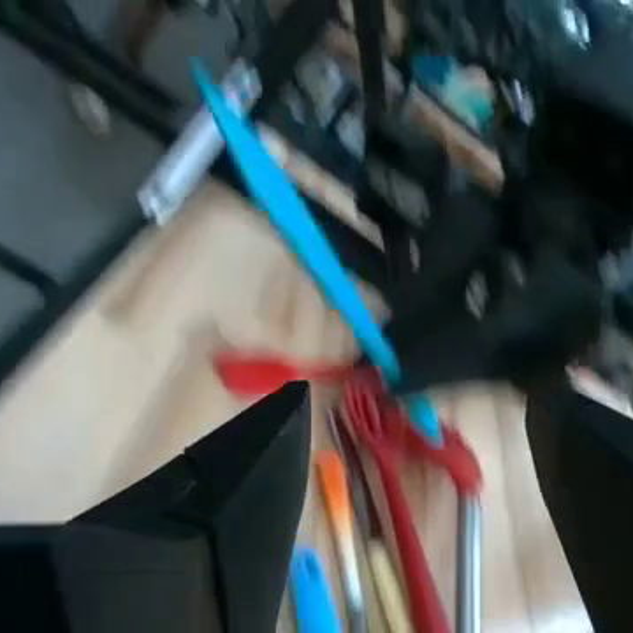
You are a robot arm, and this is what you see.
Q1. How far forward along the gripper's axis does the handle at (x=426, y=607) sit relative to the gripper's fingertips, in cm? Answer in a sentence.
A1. Projected onto the approach axis, the distance from the fingertips to the handle at (x=426, y=607) comes to 15.3 cm.

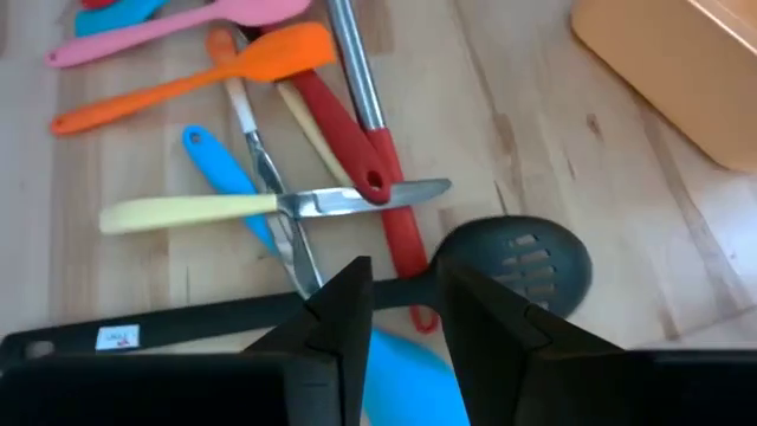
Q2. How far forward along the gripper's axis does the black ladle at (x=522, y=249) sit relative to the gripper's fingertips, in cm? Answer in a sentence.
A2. Projected onto the approach axis, the distance from the fingertips to the black ladle at (x=522, y=249) comes to 9.8 cm.

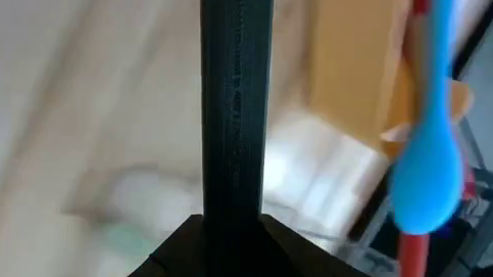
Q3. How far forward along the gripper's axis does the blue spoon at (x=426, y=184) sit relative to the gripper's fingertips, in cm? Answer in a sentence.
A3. Projected onto the approach axis, the distance from the fingertips to the blue spoon at (x=426, y=184) comes to 13.7 cm.

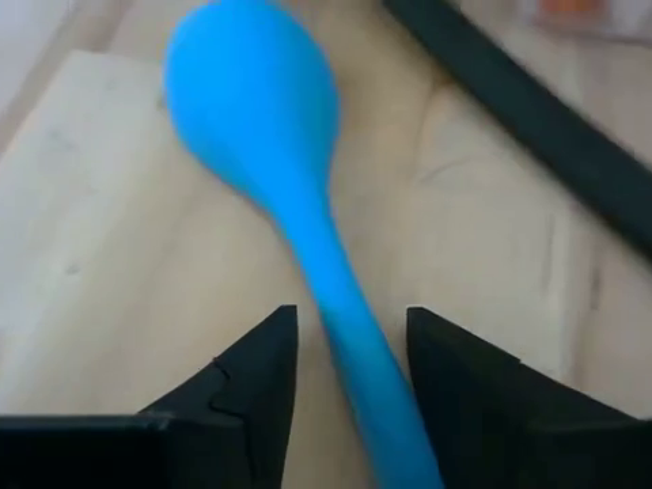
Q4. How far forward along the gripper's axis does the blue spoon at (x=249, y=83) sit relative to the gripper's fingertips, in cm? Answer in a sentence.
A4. Projected onto the approach axis, the distance from the fingertips to the blue spoon at (x=249, y=83) comes to 1.7 cm.

